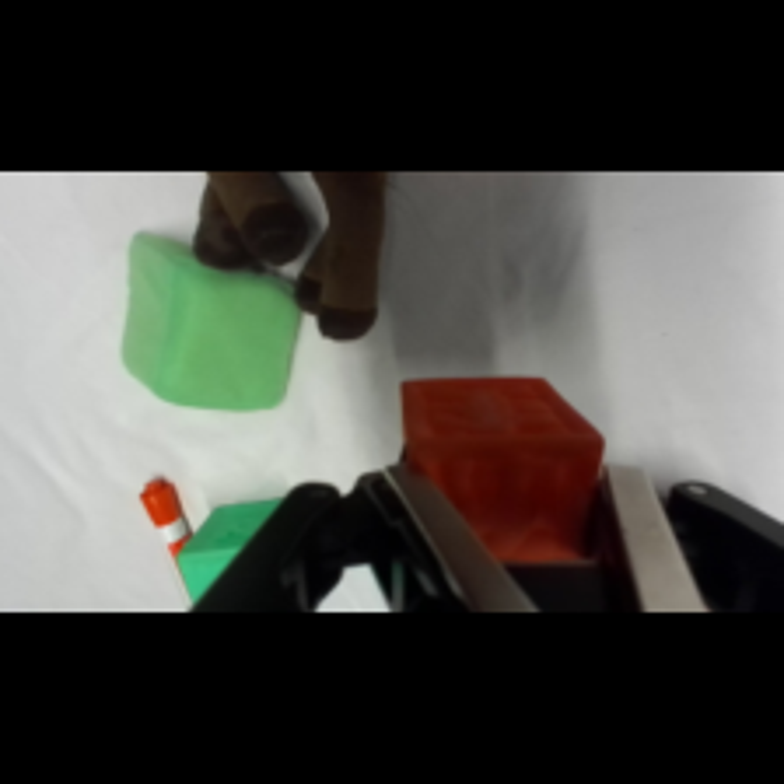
At what distance from the camera does the brown toy @ (250, 218) appear in centimeters? Reply in plain English.
I'd estimate 17.7 centimetres.

Which one is deeper in the image, the small orange-red plain cube @ (544, 477) or the pale green block @ (197, 337)? Reply in plain English.
Probably the pale green block.

Measure the width of the pale green block @ (197, 337) from the image. [centimeters] Reply in plain English.
I'd put it at 8.5 centimetres.

